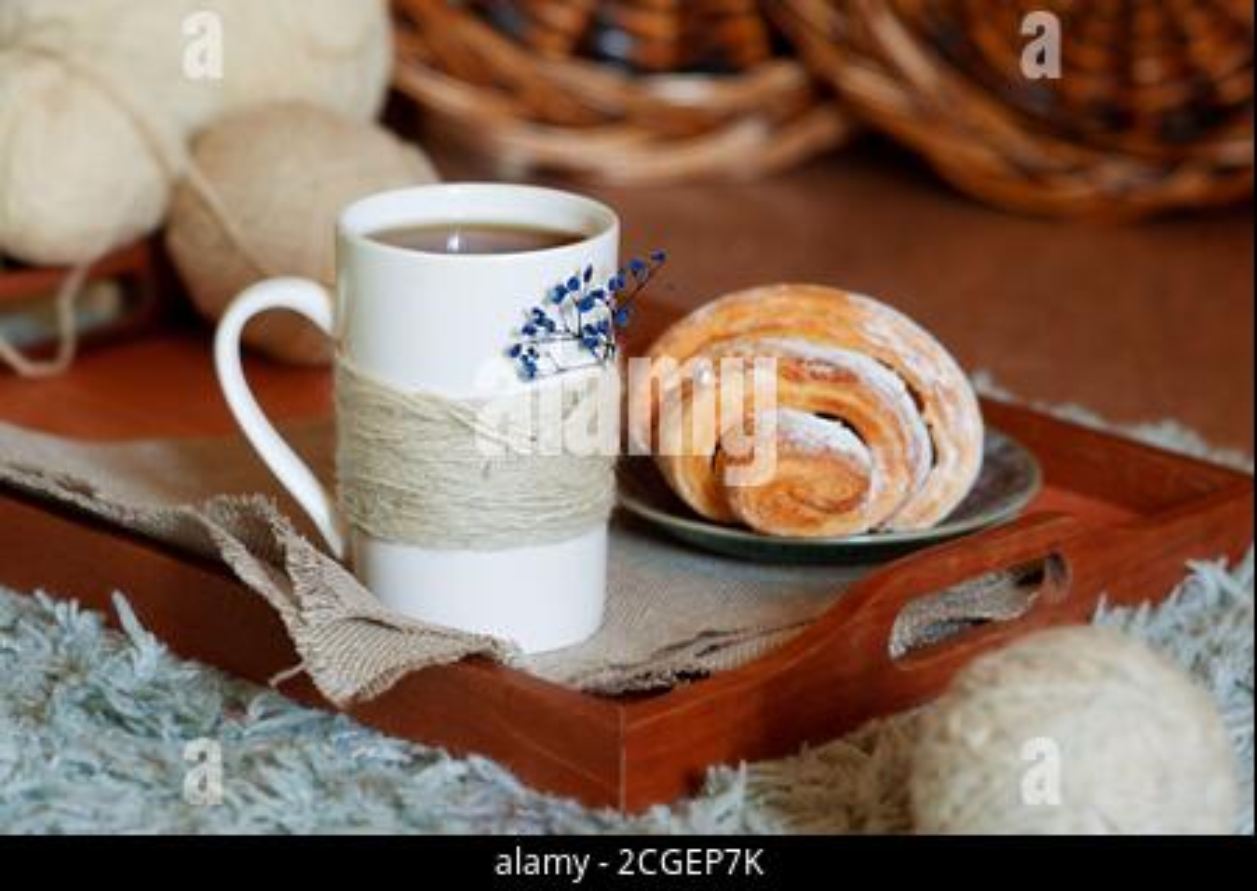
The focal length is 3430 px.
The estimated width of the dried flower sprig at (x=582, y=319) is 1.0 in.
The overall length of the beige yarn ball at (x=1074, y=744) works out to 3.2 in.
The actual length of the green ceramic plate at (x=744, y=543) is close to 5.1 in.
